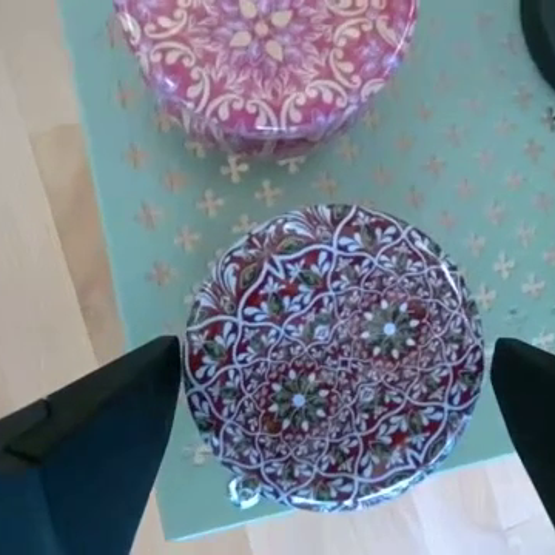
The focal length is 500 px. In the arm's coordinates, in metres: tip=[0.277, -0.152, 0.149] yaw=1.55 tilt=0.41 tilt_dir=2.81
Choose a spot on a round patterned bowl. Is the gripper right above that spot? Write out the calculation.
Round patterned bowl: at (333, 346)
Spot straight below the gripper: (343, 358)
Offset right in the picture ≈ -0.005 m
Offset up in the picture ≈ 0.004 m
Picture right, in the arm's axes = (cos(yaw), sin(yaw)) = (cos(1.55), sin(1.55)) = (0.021, 1.000)
Picture up, in the arm's axes = (-sin(yaw), cos(yaw)) = (-1.000, 0.021)
Move = offset right × picture right + offset up × picture up = -0.005 × (0.021, 1.000) + 0.004 × (-1.000, 0.021) = (-0.004, -0.005) m
New position = tip + move = (0.277, -0.152) + (-0.004, -0.005) = (0.273, -0.157) m
Length of the move = √((-0.004)² + (-0.005)²) = 0.006 m
Lined up (within 0.02 m)? 0.006 < 0.02, so yes
